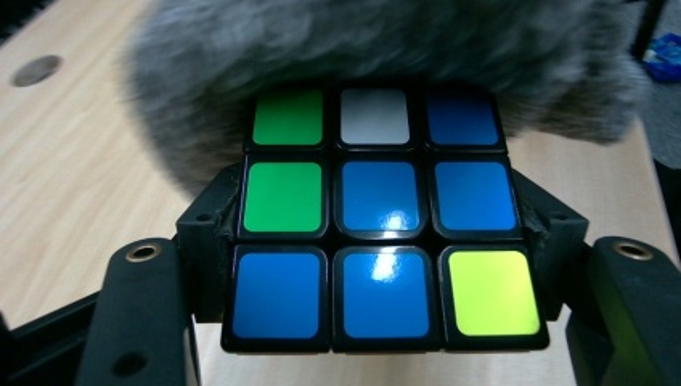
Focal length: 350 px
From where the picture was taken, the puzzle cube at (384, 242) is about 7 centimetres away.
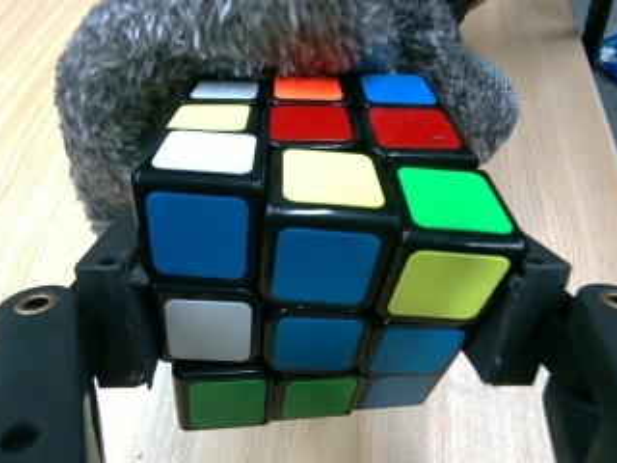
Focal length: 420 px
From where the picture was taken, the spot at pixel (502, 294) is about 8 centimetres away.
